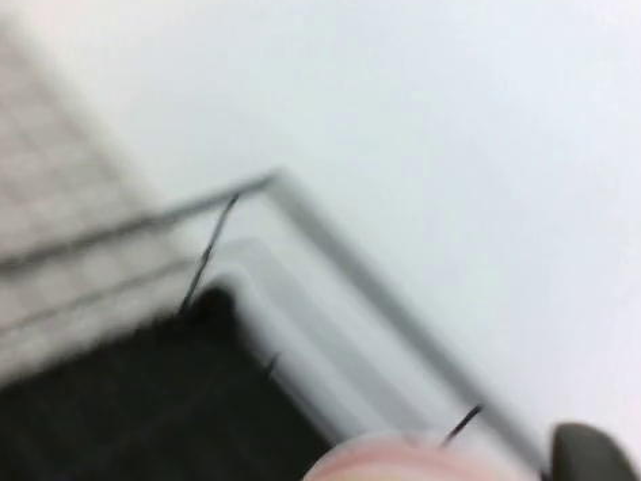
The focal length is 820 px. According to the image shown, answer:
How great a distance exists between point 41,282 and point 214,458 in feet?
0.578

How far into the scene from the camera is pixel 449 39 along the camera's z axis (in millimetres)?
424

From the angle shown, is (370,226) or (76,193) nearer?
(370,226)

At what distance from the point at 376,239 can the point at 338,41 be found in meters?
0.116

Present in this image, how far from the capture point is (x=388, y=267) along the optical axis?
1.586 ft

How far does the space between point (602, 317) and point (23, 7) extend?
510mm

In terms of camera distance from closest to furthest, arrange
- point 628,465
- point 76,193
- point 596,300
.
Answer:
point 628,465
point 596,300
point 76,193

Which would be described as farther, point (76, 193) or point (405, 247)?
point (76, 193)

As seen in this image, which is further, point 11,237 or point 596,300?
point 11,237

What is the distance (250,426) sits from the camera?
1.742 feet

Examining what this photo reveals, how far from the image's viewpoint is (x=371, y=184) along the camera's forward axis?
478 millimetres

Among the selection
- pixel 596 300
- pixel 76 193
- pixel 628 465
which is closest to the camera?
pixel 628 465

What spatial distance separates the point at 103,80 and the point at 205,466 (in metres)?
0.302

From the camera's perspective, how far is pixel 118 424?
493 mm

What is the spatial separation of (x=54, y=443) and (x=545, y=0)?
35.2cm

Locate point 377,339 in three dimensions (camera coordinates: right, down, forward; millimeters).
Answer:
(35, 61, 503)

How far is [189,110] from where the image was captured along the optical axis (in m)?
0.568

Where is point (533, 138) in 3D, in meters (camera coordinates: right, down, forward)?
(0.104, -0.050, 0.405)

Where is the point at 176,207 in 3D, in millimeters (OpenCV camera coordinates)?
(-104, -24, 596)

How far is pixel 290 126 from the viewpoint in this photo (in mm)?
510

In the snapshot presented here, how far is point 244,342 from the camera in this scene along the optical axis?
1.907 feet

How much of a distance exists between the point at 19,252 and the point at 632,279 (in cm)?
40.4

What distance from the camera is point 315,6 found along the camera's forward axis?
47.6 cm
